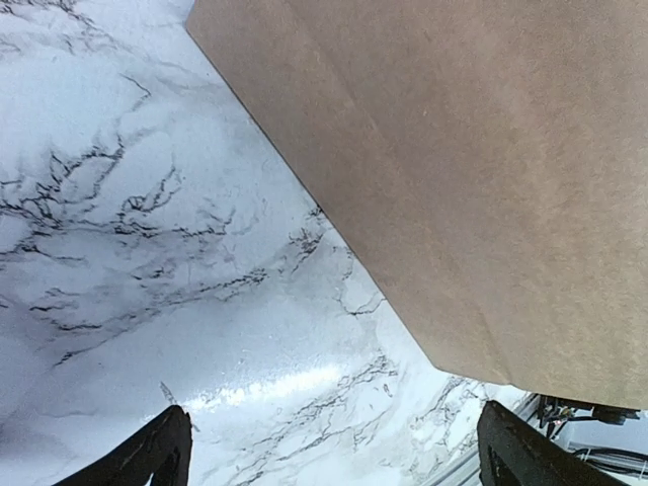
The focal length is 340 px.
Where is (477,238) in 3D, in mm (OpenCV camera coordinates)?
(51, -4, 112)

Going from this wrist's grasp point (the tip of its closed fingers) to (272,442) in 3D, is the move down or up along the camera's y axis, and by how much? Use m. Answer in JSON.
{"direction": "down", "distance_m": 0.042}

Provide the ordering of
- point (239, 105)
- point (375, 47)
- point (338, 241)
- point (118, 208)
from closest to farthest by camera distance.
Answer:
point (375, 47), point (118, 208), point (239, 105), point (338, 241)

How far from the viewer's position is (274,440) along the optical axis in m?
0.149

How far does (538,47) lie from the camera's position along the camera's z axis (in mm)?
57

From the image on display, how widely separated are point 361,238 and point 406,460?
0.165 meters

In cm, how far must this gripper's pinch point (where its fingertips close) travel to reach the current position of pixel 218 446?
7.5

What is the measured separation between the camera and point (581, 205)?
74mm

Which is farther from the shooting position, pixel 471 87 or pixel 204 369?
pixel 204 369

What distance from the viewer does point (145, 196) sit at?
0.121 m

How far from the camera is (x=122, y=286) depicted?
114 mm

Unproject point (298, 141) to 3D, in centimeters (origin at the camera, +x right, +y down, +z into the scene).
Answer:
(-1.4, -4.6, 14.1)

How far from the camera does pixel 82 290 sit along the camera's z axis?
0.105 m

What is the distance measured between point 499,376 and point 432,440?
0.097 meters

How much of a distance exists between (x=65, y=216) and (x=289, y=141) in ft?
0.324

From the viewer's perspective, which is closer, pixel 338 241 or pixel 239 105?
pixel 239 105

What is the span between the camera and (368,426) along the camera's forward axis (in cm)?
18.6

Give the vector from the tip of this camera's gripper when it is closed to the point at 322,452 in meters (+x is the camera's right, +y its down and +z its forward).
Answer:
(-0.005, 0.058, 0.073)

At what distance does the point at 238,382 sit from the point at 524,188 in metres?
0.135

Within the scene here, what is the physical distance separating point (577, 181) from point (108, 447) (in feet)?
0.609

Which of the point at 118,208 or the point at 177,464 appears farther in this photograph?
the point at 118,208

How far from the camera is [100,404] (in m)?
0.104

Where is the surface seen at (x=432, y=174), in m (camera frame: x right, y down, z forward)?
(0.033, -0.024, 0.106)

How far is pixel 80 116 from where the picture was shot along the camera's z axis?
0.339ft

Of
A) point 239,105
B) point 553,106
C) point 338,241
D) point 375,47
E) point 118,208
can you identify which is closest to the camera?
point 553,106

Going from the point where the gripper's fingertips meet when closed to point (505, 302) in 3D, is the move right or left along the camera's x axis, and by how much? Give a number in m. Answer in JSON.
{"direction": "right", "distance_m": 0.069}

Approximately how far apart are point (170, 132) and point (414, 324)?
0.165 m
